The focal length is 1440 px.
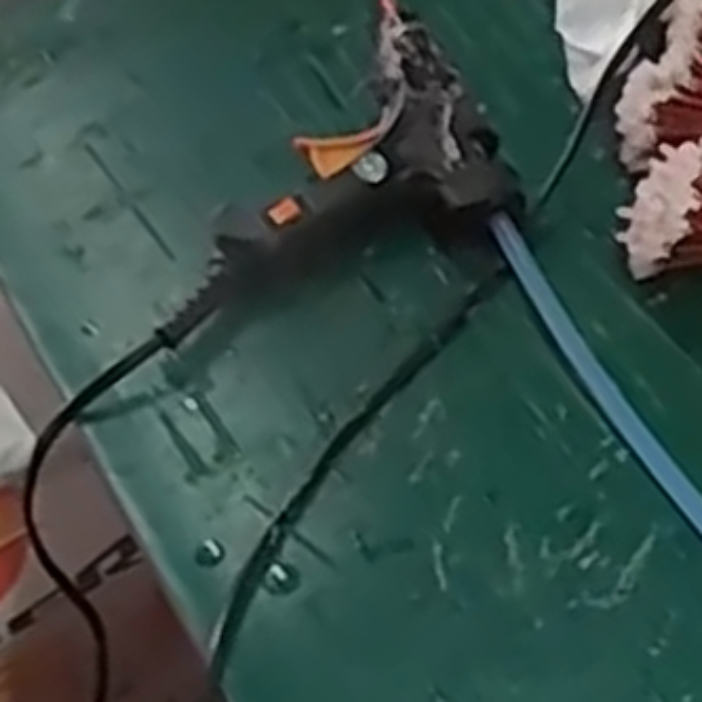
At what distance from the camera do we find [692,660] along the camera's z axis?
41.9cm

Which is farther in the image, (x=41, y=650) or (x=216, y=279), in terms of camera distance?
(x=41, y=650)

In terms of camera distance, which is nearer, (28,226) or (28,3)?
(28,226)

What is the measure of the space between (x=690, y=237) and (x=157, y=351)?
0.184 m

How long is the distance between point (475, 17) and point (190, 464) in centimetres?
22.7

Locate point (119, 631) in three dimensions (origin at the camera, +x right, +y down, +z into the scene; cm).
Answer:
(-13.7, 16.6, 85.8)

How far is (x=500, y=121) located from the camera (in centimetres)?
54.1

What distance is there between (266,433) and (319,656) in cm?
8.4

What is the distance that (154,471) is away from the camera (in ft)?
1.545

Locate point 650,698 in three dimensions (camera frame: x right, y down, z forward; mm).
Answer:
(88, 102, 413)

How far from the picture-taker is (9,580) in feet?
2.232

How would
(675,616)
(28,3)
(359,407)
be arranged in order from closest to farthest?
(675,616), (359,407), (28,3)

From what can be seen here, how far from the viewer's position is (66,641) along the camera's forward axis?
795mm

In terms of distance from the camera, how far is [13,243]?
54.1 centimetres

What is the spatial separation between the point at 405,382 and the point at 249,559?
0.083 meters

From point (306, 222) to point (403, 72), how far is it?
0.245ft

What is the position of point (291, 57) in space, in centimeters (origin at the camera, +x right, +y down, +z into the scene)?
(-2.3, -11.7, 58.8)

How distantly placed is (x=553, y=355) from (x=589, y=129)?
0.098 m

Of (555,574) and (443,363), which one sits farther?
(443,363)

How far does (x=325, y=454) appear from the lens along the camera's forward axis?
1.556ft

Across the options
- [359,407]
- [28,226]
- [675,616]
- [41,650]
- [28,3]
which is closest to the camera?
[675,616]

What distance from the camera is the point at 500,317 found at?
0.502m

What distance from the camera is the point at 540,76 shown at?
0.575 metres
